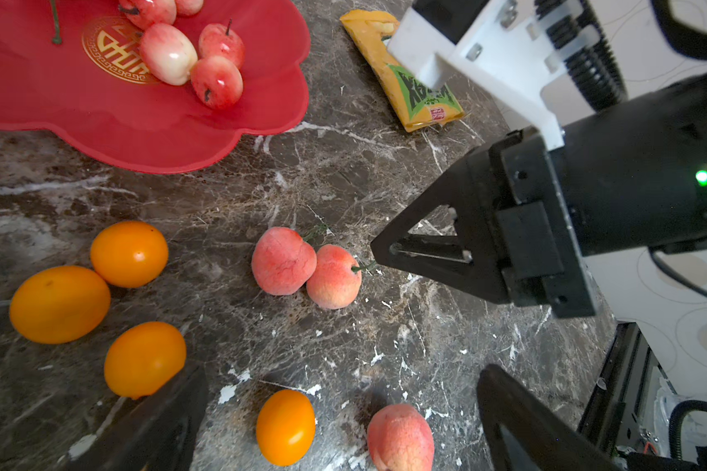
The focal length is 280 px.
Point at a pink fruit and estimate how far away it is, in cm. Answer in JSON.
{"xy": [399, 430], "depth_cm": 17.4}
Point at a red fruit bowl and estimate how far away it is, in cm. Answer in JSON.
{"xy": [81, 88], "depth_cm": 18.2}
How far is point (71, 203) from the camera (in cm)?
16.0
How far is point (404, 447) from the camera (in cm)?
16.8
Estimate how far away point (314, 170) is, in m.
0.261
